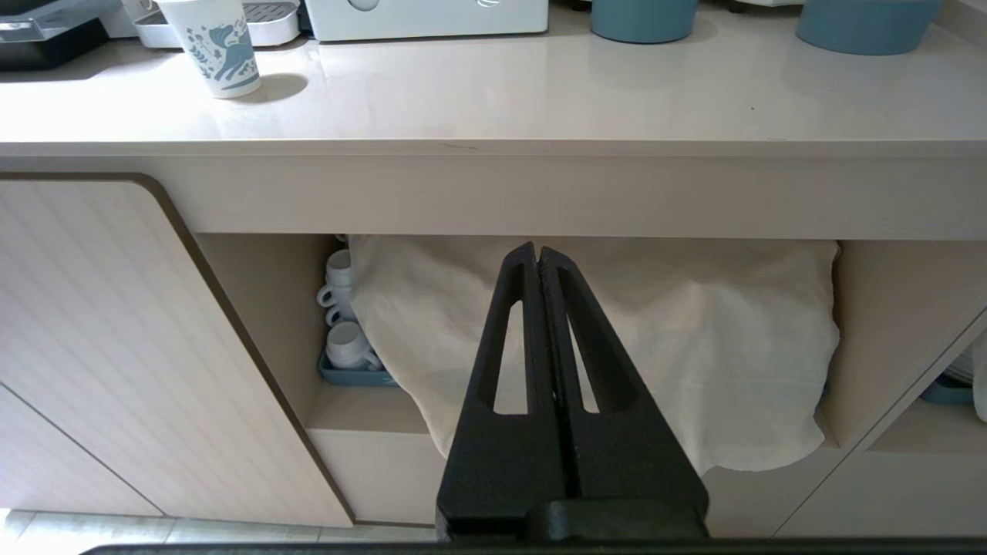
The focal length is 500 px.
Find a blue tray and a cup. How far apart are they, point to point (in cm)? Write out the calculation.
Blue tray: at (355, 378), depth ≈ 83.7 cm
Cup: at (207, 21), depth ≈ 45.9 cm
Gap across the image ≈ 40.3 cm
Depth gap = 83.7 - 45.9 = 37.8 cm
Total distance = √(gap across the image² + depth gap²) = √(40.3² + 37.8²) = 55.3 cm
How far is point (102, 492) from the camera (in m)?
1.037
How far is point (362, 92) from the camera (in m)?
0.511
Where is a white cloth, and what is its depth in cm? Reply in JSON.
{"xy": [718, 305], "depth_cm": 69.2}
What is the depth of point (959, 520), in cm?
85.2
